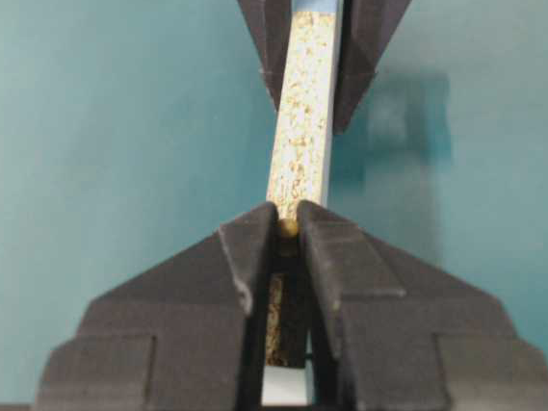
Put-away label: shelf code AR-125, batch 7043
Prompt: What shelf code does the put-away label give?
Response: The shelf code is AR-125.

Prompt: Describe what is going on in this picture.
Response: Dark gripper jaws reach in from the bottom of the view around a long, pale bar. Another pair of dark fingers is at the bar's upper end. The background is a plain blue-green surface.

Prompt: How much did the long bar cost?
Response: Can't tell from the photo.

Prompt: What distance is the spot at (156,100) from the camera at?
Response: 210mm

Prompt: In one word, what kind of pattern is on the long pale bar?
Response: Speckled

